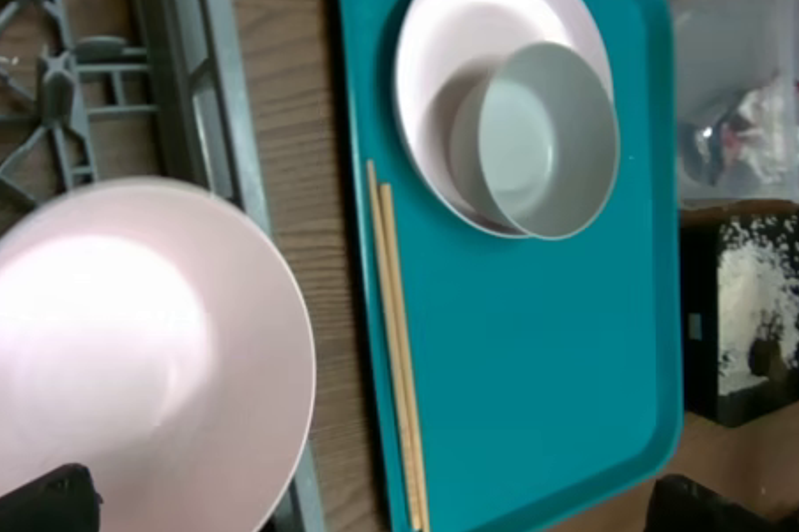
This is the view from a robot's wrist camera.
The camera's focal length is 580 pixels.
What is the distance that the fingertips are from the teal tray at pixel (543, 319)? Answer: Approx. 36 cm.
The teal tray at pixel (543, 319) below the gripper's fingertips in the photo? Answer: No.
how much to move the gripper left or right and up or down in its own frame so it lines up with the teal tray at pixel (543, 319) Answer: 13 cm right, 13 cm down.
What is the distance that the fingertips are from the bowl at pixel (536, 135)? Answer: Approx. 36 cm.
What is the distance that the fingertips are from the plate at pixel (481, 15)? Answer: Approx. 36 cm.
